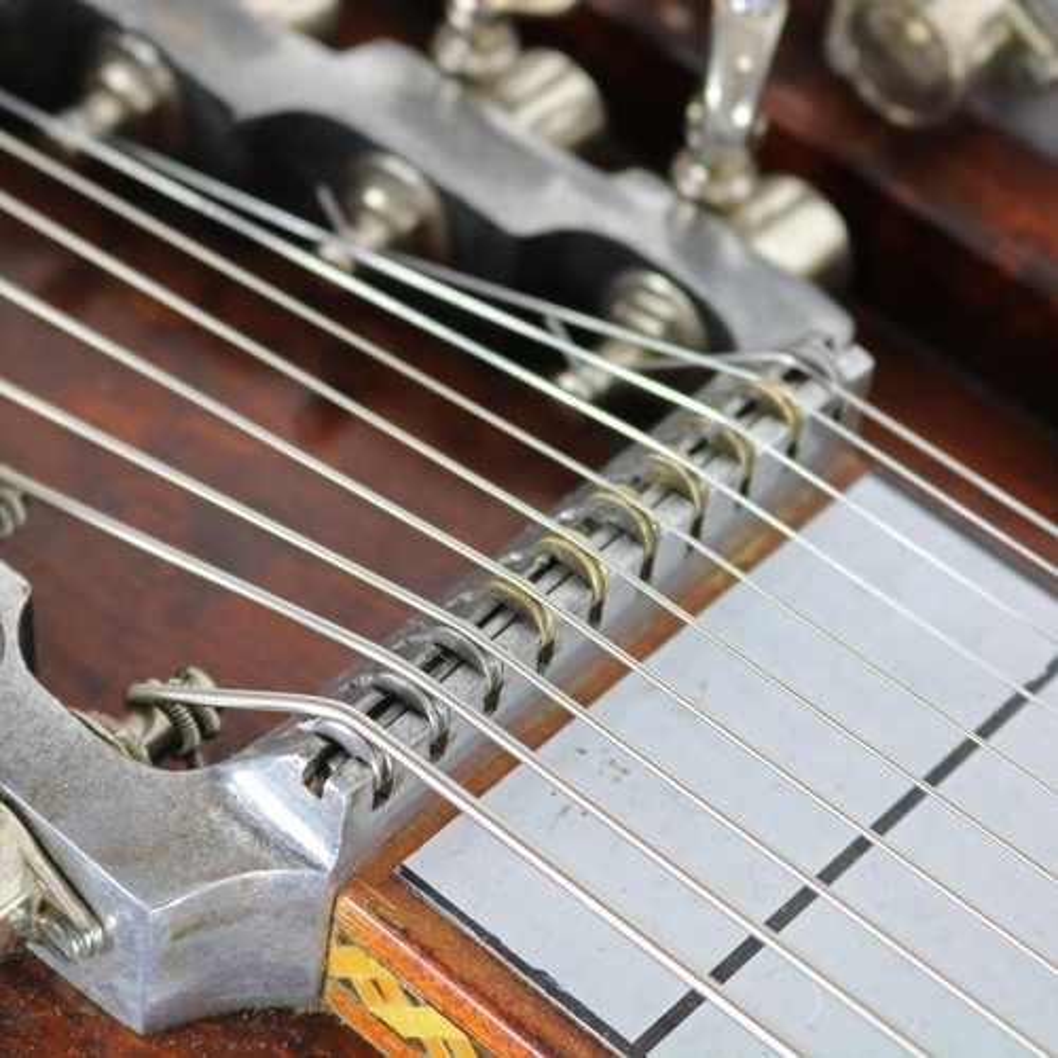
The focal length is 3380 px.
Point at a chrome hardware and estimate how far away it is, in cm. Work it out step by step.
Position in the image: (644, 318)
Edge pixels: (568, 392), (682, 290)
Apparent span = sqrt((682 - 568)^2 + (392 - 290)^2) = 153 px
Physical span ≈ 1.8 cm
Depth = focal length * physical span / apparent span = 3380 * 1.8 / 153 = 39.8 cm
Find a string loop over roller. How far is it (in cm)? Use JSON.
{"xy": [625, 519], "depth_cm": 36.1}
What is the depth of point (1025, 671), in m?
0.366
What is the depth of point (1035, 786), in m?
0.353
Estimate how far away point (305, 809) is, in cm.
33.2
